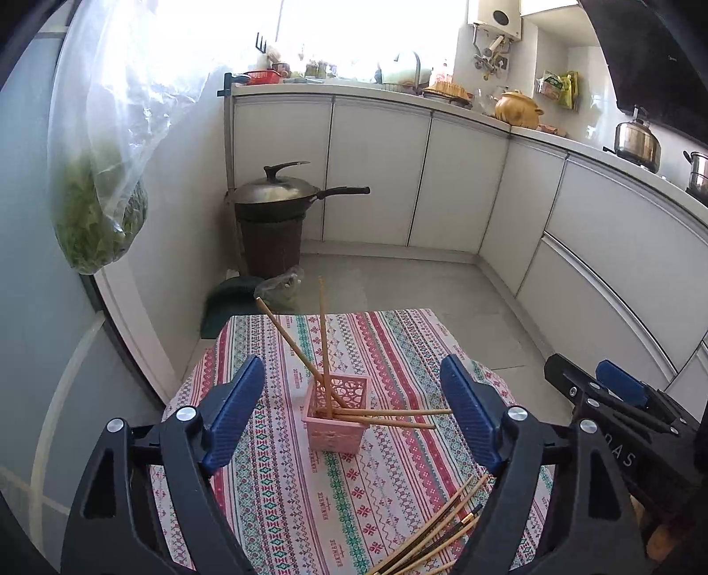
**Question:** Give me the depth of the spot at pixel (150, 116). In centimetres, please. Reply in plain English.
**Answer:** The estimated depth of the spot at pixel (150, 116) from the camera is 13.6cm.

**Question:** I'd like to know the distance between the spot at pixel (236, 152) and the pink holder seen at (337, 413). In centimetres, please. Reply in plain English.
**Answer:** A straight line from the spot at pixel (236, 152) to the pink holder seen at (337, 413) would be 106.7cm long.

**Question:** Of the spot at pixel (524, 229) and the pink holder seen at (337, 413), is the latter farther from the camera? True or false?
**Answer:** false

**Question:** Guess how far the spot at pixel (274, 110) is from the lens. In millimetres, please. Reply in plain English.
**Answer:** The spot at pixel (274, 110) appears at a camera distance of 874mm.

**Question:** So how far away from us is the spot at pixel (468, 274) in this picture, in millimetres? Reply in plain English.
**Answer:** In camera coordinates, the spot at pixel (468, 274) has a depth of 1330mm.

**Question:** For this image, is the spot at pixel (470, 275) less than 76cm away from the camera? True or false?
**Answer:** false

